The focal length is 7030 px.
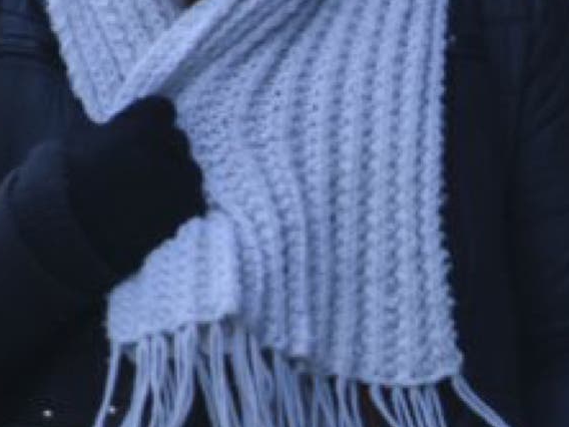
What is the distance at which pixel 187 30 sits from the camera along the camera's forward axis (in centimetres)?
592

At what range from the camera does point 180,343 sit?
18.8ft

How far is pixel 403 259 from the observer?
19.5 ft

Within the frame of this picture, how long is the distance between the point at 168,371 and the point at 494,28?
1.78ft

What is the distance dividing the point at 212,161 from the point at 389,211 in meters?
0.16

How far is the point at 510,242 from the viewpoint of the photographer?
607 cm

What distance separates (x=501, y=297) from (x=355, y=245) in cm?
16

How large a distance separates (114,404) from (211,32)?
0.34 meters

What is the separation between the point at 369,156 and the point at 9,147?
0.31 metres

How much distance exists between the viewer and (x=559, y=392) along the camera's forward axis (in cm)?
607

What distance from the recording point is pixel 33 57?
5.94 m

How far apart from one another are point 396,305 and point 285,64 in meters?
0.23

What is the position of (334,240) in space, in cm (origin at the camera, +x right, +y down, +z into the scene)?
(4, 2, 592)

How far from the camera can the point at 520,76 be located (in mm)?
6073

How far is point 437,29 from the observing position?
19.8 feet

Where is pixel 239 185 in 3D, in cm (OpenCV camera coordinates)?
(-4, -2, 587)

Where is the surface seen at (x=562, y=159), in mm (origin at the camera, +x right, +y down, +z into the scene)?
(239, -46, 6046)

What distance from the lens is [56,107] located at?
5908 mm
